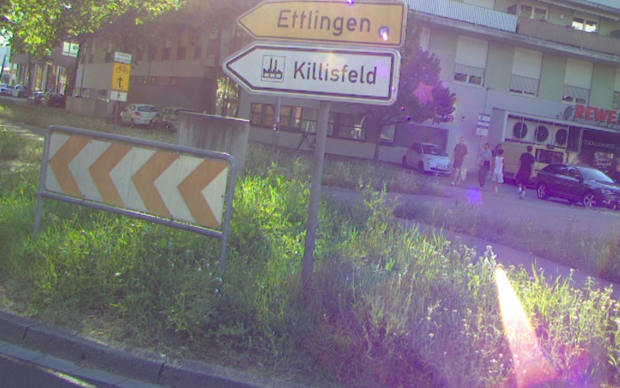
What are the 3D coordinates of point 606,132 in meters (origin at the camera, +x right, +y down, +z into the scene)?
(18.34, -3.64, 37.07)

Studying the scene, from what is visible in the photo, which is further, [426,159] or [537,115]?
[537,115]

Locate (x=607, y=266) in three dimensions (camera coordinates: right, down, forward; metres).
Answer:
(3.99, 0.97, 8.13)

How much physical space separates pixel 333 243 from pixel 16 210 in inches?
118

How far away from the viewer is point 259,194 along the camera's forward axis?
8668mm

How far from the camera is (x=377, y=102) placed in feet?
15.4

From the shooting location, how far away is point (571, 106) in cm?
3816

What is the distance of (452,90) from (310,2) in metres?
11.5

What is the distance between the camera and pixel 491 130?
3720 centimetres

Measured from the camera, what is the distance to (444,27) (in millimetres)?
34730

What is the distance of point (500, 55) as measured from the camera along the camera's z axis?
3694 cm

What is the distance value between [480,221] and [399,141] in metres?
26.2

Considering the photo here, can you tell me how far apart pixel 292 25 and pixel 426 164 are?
12.4 m

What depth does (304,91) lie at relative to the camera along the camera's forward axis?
495cm

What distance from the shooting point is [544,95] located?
3773 cm

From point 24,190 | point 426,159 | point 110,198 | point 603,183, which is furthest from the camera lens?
point 426,159

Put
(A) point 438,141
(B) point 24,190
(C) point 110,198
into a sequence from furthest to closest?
1. (A) point 438,141
2. (B) point 24,190
3. (C) point 110,198

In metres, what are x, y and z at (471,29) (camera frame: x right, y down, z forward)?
(9.08, -8.96, 34.66)

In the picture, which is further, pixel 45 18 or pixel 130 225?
pixel 45 18

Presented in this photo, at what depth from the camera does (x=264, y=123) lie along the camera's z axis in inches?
1541

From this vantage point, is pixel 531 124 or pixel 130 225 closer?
pixel 130 225

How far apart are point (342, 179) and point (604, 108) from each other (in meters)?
28.8

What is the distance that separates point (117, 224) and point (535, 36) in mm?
33828
